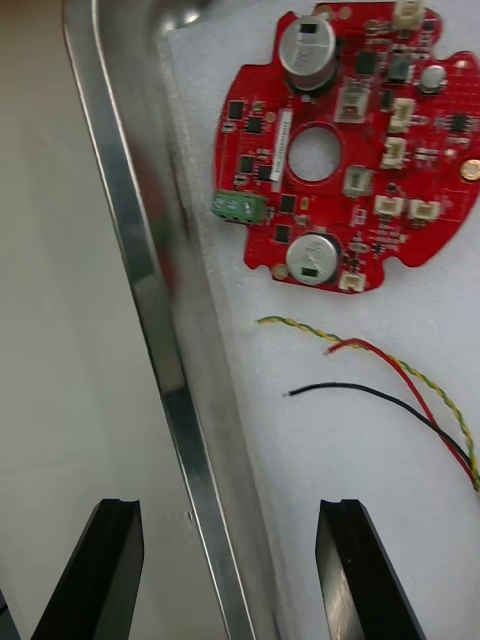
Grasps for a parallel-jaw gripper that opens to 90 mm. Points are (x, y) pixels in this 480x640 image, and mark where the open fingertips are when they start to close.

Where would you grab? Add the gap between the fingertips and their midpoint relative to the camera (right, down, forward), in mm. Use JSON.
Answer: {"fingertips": [[287, 208], [342, 305]], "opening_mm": 39, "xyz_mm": [29, -22, 137]}

